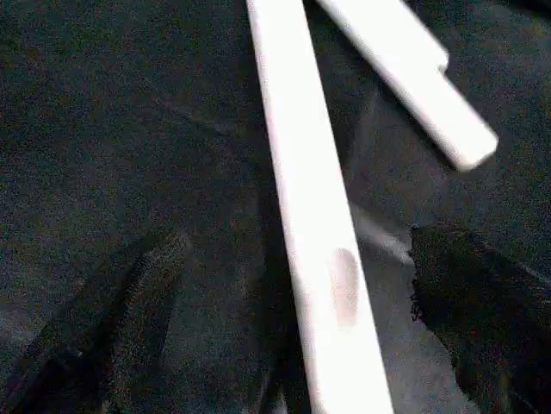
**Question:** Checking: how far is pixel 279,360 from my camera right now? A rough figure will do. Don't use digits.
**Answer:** one hundred forty millimetres

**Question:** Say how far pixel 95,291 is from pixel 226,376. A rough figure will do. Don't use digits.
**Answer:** eighty-four millimetres

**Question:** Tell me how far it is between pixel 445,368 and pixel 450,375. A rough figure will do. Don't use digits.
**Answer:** three millimetres

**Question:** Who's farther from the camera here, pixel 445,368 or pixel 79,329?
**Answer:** pixel 445,368

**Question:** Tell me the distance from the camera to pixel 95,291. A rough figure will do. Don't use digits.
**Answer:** sixty-nine millimetres

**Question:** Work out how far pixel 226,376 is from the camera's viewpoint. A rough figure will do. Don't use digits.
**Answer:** one hundred thirty-five millimetres

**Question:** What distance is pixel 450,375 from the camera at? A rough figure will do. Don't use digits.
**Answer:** one hundred fifty millimetres

